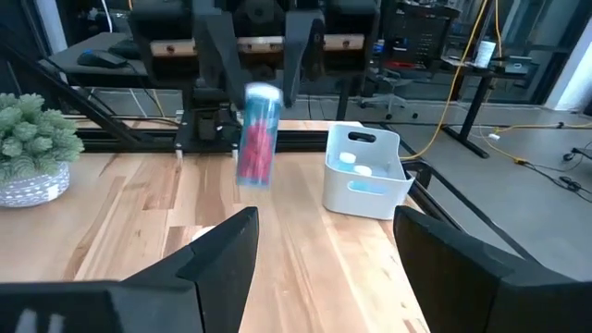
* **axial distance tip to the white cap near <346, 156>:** 40.4 cm
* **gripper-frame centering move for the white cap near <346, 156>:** right by 6.5 cm, down by 11.2 cm
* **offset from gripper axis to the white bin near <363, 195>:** right by 8.1 cm, down by 14.7 cm
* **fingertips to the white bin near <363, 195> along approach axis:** 32.0 cm
